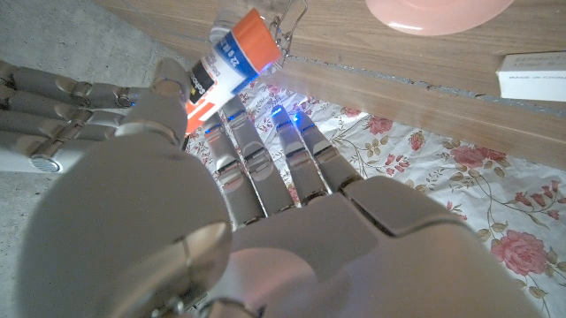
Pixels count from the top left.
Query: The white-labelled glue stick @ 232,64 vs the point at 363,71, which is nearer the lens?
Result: the white-labelled glue stick @ 232,64
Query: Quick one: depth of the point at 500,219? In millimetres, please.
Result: 423 mm
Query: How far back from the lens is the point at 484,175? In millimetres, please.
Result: 449 mm
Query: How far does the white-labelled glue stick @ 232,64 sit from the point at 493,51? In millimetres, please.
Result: 252 mm
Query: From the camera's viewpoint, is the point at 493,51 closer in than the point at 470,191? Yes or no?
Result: yes
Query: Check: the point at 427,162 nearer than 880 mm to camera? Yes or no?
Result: yes
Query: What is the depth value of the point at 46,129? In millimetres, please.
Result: 134 mm
